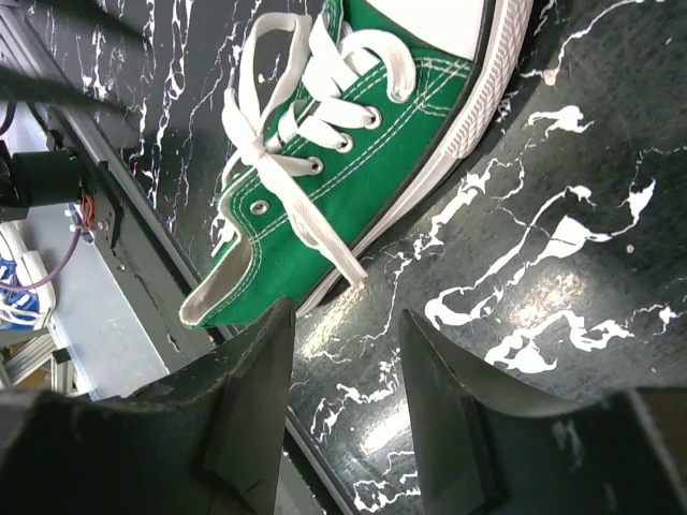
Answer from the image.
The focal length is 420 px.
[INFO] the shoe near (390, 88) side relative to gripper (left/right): right
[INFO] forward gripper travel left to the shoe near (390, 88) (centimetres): 7.4
